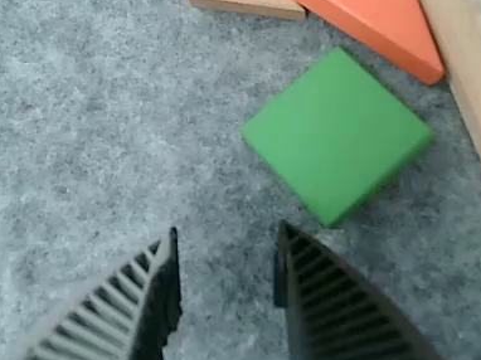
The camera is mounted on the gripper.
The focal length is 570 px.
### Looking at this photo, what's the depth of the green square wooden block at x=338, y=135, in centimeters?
13.6cm

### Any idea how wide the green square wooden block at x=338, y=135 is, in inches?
1.3in

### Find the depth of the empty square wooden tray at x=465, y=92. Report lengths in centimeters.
14.0cm

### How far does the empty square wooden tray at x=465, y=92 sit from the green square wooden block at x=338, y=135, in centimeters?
3.4cm

